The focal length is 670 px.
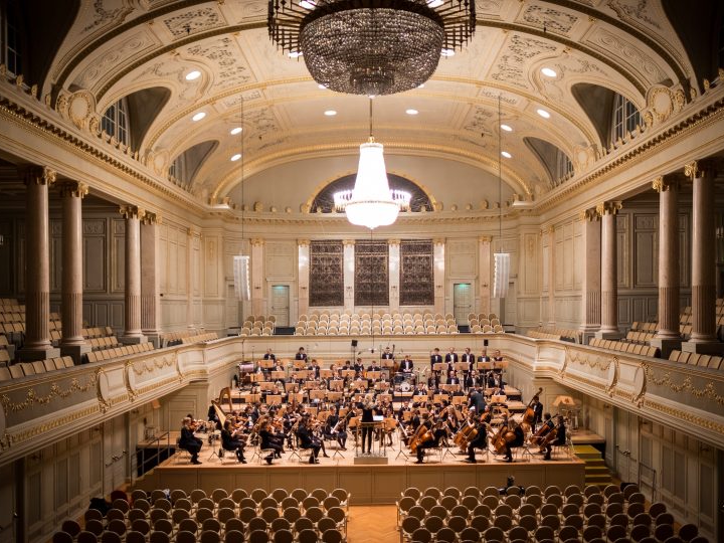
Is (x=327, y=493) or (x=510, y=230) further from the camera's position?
(x=510, y=230)

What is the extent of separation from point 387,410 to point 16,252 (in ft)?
42.6

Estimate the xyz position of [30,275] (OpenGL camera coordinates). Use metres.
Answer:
(-6.54, -0.07, -13.44)

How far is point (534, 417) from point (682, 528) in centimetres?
638

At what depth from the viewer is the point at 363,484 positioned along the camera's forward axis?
50.7 ft

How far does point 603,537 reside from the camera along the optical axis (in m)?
10.1

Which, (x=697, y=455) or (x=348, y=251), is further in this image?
(x=348, y=251)

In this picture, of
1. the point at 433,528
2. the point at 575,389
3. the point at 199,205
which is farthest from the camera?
the point at 199,205

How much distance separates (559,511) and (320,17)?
939 centimetres

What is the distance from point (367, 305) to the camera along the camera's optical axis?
28316 millimetres

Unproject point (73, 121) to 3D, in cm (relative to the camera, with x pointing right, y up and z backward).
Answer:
(-614, 321, -1448)

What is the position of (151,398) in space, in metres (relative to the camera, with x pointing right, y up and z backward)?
(-5.19, -3.14, -16.69)

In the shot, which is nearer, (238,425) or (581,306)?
(238,425)

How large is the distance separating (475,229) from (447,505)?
55.4 ft

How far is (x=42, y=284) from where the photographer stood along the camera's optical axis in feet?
44.2

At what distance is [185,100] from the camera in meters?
18.4

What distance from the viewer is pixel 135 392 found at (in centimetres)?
1552

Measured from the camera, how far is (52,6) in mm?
12858

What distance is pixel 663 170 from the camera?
14847 millimetres

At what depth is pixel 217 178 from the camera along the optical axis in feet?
86.5

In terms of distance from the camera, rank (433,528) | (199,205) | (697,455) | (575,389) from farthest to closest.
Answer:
(199,205) → (575,389) → (697,455) → (433,528)

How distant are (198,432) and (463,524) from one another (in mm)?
10076

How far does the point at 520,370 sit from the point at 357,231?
9281mm
